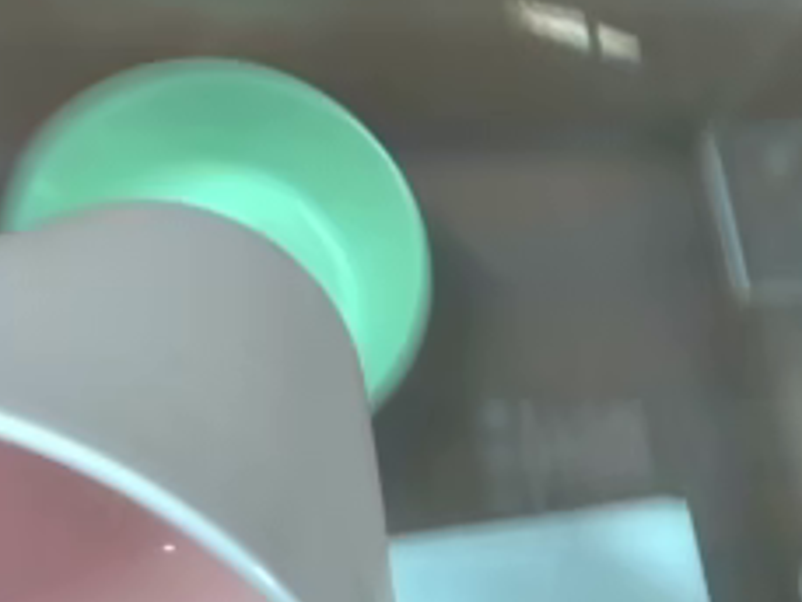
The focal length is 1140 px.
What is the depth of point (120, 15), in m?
0.331
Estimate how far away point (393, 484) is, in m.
0.381
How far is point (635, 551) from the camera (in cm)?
39.0
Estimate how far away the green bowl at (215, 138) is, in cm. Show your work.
Actual span ≈ 11.5 cm
Edges: (61, 112), (429, 284)
Apparent span = √((429 − 61)² + (284 − 112)²) = 406 px
Depth = focal length × actual span / apparent span = 1140 × 11.5 / 406 = 32.3 cm
